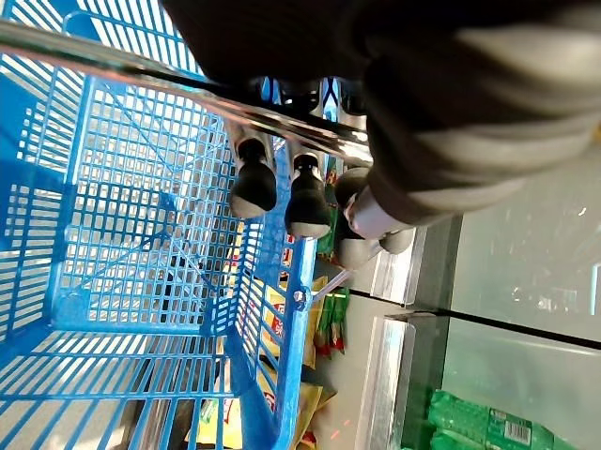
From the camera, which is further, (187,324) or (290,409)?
(187,324)

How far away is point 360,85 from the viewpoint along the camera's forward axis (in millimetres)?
106

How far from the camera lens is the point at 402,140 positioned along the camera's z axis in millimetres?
61

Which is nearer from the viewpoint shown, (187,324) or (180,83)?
(180,83)

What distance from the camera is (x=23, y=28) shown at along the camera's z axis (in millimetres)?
81

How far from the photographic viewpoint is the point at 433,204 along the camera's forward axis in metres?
0.07

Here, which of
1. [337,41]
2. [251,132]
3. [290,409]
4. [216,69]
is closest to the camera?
[337,41]

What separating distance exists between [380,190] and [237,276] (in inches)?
15.60

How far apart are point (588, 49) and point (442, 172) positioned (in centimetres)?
2.8

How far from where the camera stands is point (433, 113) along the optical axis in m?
0.06

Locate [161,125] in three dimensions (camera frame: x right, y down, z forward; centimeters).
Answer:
(-19.7, -15.8, 39.7)

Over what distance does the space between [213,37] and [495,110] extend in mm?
65

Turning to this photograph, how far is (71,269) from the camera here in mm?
374

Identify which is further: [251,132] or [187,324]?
[187,324]

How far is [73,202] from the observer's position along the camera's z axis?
366 mm

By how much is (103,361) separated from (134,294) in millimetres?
87

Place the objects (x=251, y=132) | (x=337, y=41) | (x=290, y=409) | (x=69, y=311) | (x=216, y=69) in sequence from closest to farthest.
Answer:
(x=337, y=41) < (x=216, y=69) < (x=251, y=132) < (x=290, y=409) < (x=69, y=311)

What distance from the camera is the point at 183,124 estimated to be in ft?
1.33

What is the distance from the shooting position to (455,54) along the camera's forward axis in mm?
45

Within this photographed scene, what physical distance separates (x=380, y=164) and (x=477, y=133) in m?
0.02

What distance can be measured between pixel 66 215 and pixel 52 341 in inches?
6.22

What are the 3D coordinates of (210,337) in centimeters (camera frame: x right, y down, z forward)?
(-14.1, 14.2, 43.2)

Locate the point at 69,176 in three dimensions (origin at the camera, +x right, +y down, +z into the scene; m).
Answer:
(-0.290, -0.080, 0.358)
